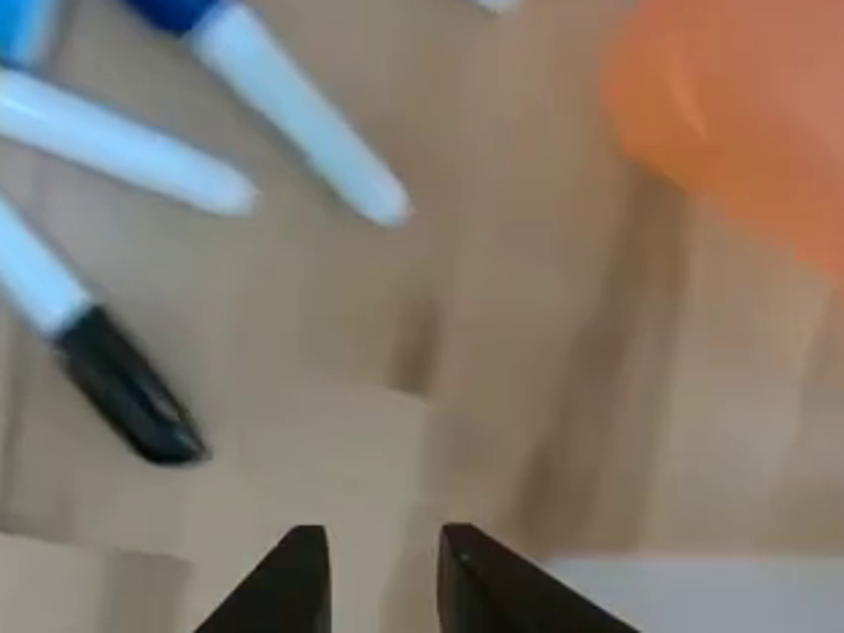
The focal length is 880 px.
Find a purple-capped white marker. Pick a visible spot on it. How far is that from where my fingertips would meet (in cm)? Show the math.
Where the fingertips would meet: at (403, 575), depth ~ 10.9 cm
Purple-capped white marker: at (306, 114), depth ~ 16.9 cm
Forward = object depth - fingertip depth = 16.9 - 10.9 = 6.0 cm
Right of the fingertips ~ -1.3 cm
Down from the fingertips ~ -7.9 cm
Straight-line distance = sqrt(forward**2 + right**2 + down**2) = sqrt(6.0**2 + (-1.3)**2 + (-7.9)**2) = 10.0 cm
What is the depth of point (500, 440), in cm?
19.5
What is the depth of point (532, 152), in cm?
18.3
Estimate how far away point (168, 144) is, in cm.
16.7
